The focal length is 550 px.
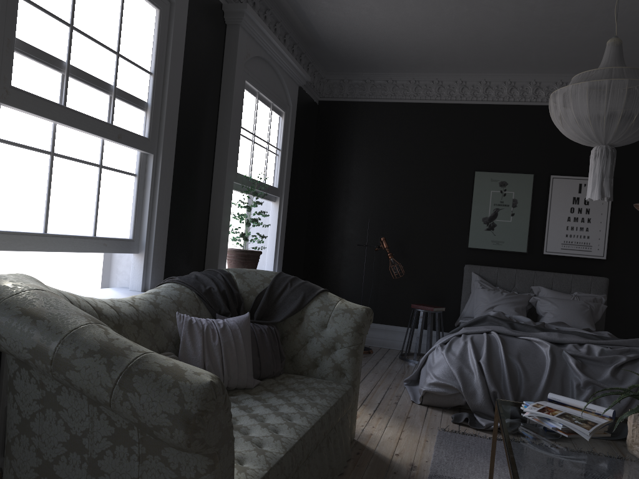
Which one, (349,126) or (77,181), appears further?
(349,126)

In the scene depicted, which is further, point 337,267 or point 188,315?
point 337,267

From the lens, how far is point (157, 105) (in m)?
3.95

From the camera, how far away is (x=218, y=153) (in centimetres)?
511

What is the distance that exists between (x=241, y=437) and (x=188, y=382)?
1033 millimetres

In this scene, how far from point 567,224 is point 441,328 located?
2.16m

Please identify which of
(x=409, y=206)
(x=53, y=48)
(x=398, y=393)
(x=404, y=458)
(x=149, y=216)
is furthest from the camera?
(x=409, y=206)

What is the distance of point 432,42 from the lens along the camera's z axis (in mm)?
6615

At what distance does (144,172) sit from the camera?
396 cm

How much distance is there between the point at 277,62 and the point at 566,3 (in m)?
2.95

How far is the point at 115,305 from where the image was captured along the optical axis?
292 centimetres

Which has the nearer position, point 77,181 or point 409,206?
point 77,181

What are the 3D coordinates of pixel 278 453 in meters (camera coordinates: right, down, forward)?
(-0.18, 0.90, 2.45)

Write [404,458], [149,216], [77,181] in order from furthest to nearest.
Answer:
1. [149,216]
2. [404,458]
3. [77,181]

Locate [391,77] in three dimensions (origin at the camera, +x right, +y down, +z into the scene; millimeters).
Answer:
(1026, -2462, 7873)

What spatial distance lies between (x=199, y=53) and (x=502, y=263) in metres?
4.88

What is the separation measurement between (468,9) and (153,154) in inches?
144

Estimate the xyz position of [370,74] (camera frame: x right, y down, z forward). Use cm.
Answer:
(73, -253, 793)

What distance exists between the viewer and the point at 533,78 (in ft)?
24.2

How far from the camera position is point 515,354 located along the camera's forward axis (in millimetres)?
4914

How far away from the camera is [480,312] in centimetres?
685

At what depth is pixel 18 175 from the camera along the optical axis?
2.90 m

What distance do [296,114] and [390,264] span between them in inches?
91.6
